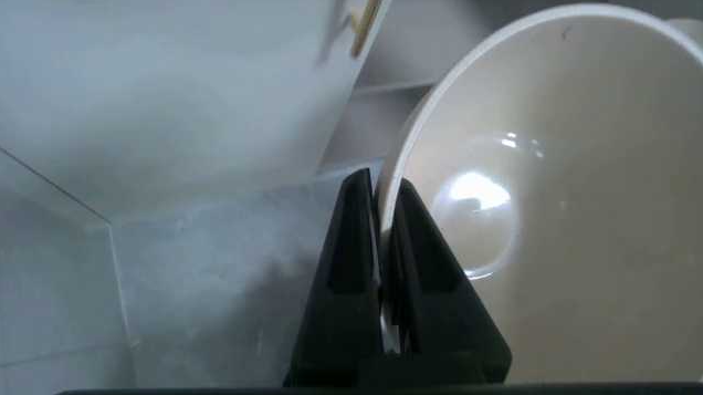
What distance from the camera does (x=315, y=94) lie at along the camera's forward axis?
17.68 inches

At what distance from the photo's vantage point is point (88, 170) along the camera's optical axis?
41.8 centimetres

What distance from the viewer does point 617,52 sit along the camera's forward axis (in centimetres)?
11.8

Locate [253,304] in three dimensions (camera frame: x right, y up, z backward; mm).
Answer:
(-209, -230, -772)

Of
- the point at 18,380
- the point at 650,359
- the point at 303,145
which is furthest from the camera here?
the point at 303,145

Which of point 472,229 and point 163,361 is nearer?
point 472,229

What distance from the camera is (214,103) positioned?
379mm

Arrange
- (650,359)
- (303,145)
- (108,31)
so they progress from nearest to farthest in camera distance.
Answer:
(650,359)
(108,31)
(303,145)

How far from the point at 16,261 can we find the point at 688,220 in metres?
0.567

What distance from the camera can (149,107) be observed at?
341 mm

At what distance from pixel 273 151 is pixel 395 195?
501 mm

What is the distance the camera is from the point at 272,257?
81.0 cm

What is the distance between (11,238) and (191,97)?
264 millimetres

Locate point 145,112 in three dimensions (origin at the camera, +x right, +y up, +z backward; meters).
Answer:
(-0.199, 0.082, -0.347)

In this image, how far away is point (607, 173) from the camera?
154 mm

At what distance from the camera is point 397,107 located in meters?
0.852

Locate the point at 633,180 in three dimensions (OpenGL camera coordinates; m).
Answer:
(0.117, 0.007, -0.148)

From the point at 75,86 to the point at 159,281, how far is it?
1.813ft

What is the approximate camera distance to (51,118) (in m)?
0.303

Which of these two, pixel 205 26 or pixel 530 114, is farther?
pixel 205 26

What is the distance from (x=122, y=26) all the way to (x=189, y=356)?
0.660m

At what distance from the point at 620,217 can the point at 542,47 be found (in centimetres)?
8.6

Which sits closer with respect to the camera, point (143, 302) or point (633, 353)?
point (633, 353)
